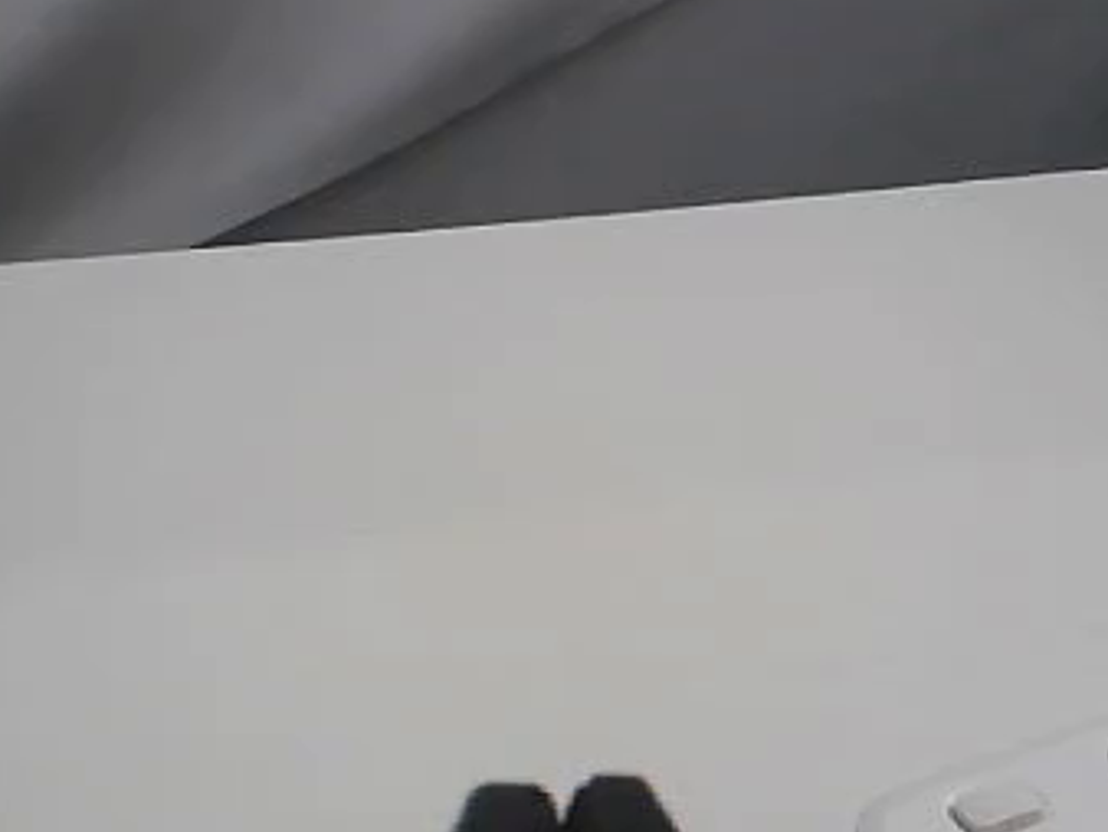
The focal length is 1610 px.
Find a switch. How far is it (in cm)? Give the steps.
Location: (991, 813)
Edge pixels: (957, 823), (1041, 795)
Size in the image = √((1041 - 957)² + (823 - 795)²) = 89 px
True size ≈ 1.9 cm
Depth = focal length × true size / size in the image = 1610 × 1.9 / 89 = 34.4 cm
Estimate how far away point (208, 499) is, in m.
0.518
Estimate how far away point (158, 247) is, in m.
0.941
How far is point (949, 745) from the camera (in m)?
0.402
